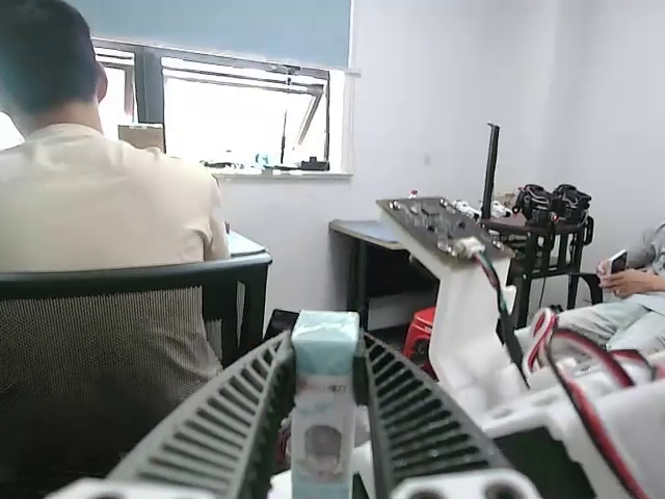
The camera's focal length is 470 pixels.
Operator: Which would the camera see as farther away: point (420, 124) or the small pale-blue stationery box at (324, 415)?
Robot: point (420, 124)
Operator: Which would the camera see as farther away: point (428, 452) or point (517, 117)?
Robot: point (517, 117)
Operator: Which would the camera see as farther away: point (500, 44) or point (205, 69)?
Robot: point (500, 44)
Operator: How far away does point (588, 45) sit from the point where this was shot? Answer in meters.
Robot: 2.92m
